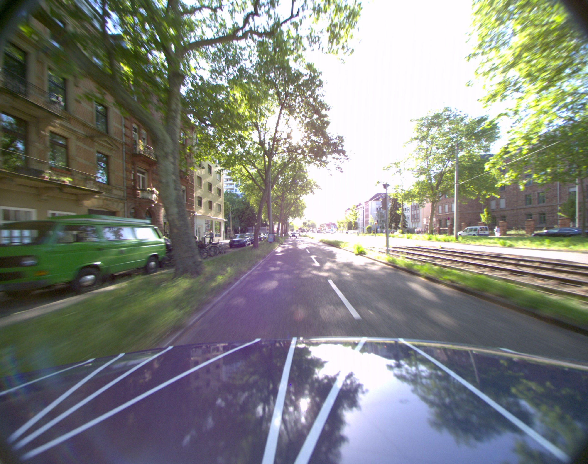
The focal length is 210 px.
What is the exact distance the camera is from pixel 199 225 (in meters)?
29.5

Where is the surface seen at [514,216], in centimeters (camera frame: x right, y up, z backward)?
(4508, 363, -4236)

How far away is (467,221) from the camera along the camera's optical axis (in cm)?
4943

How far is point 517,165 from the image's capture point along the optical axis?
1770cm

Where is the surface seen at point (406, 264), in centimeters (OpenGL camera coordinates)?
(486, -131, -899)

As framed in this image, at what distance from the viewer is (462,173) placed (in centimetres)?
2801

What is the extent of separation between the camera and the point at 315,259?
12.4m

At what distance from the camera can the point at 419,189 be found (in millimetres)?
35260

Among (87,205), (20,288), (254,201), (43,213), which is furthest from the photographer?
(254,201)

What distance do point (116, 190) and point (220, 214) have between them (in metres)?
21.9

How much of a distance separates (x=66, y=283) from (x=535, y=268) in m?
15.9

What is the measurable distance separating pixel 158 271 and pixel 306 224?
230 feet

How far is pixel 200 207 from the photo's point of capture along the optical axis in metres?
29.5

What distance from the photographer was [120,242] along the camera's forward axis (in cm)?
642

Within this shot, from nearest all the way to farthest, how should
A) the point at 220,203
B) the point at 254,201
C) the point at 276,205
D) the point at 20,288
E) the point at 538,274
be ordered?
the point at 20,288
the point at 538,274
the point at 220,203
the point at 276,205
the point at 254,201

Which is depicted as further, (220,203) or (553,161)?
(220,203)

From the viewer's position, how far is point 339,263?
10497 millimetres

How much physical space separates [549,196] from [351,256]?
48.4m

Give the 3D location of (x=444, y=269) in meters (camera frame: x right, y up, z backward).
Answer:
(5.91, -1.39, -8.18)

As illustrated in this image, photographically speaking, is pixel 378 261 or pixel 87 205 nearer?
pixel 378 261

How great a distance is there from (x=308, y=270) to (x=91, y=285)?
685 centimetres

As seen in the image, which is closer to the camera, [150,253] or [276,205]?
[150,253]

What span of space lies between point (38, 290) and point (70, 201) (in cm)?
1194
